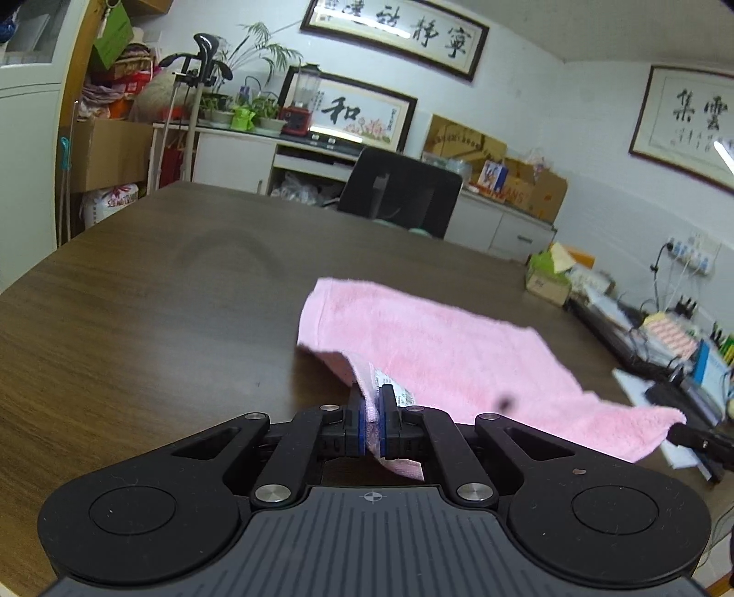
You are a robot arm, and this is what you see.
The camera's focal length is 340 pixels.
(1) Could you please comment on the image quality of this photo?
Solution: The room is well lit and the scene is mostly clear, though a little soft, with some glare on the framed pictures.
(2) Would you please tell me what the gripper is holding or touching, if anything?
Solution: The gripper is pinching the edge of a pink cloth that looks like a towel.
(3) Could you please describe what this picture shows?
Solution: A black gripper holds a pink cloth over a dark wooden table in a cluttered office, with a black chair, cardboard boxes, plants and framed calligraphy in the background.
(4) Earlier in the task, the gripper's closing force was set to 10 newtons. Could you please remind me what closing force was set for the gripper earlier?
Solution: The closing force was set to 10 newtons.
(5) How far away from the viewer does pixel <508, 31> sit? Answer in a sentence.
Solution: The depth is 64.4 in.
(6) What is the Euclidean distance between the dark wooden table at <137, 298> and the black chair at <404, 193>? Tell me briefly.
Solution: approx 45.5 in
